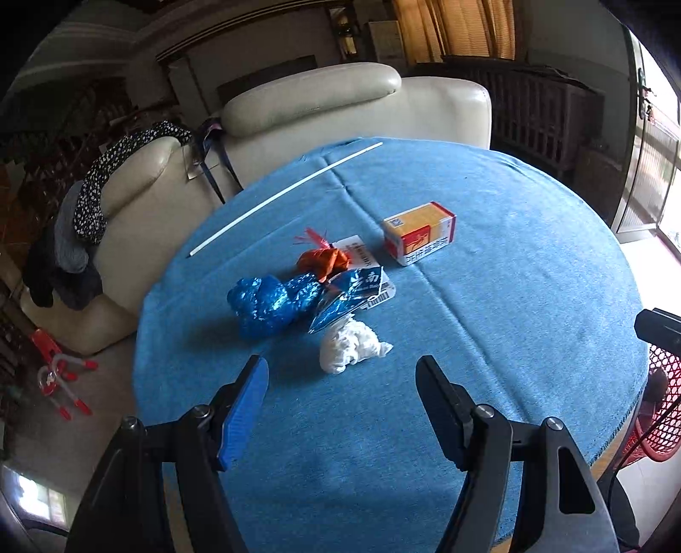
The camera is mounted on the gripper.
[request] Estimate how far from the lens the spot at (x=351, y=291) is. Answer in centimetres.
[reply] roughly 28.2 cm
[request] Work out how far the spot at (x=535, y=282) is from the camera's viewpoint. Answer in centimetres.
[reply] roughly 26.2 cm
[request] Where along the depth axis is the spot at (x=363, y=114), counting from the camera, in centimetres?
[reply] roughly 63.7 cm
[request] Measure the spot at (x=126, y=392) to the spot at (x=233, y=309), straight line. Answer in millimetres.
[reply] roughly 1512 mm
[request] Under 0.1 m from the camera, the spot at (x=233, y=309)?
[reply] no
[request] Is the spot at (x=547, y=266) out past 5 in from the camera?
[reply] yes
